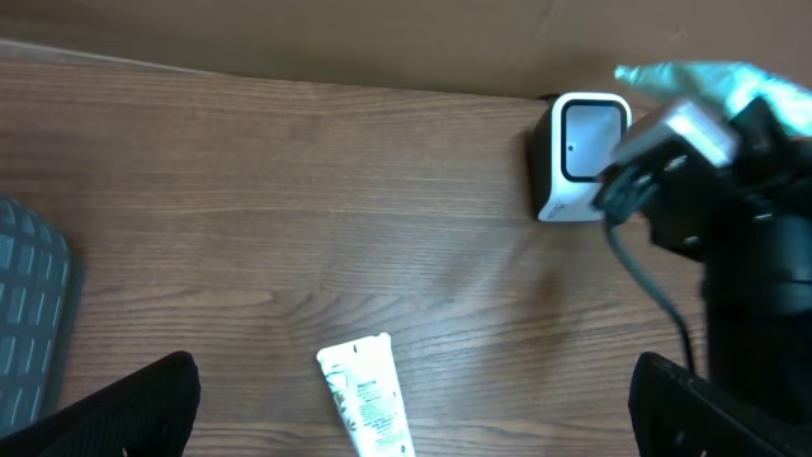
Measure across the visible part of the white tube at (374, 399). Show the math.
Real span ≈ 5.9 cm
Edge pixels: (338, 407), (400, 394)
Span in the image = √((400 - 338)² + (407 - 394)²) = 63 px
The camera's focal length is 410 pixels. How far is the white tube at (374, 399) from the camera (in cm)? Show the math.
Depth = focal length · real span / span in the image = 410 · 5.9 / 63 = 38.4 cm
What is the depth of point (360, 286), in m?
0.431
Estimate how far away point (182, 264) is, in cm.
41.8
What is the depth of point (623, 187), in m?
0.228
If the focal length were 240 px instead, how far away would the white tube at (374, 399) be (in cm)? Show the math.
Depth = focal length · real span / span in the image = 240 · 5.9 / 63 = 22.5 cm
